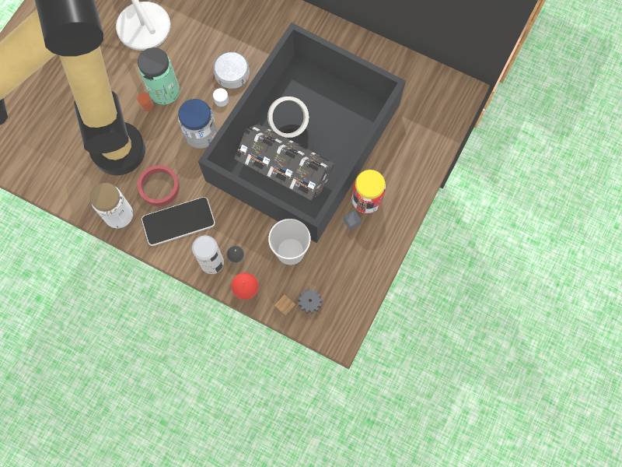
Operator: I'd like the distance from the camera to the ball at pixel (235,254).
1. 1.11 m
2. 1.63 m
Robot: 2
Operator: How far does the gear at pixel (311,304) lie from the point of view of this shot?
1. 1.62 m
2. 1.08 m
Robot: 1
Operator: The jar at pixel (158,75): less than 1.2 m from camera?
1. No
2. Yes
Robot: 1
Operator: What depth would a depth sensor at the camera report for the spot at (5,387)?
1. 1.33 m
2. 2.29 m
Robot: 2
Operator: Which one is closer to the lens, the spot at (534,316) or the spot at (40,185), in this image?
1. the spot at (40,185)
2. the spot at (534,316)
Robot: 1
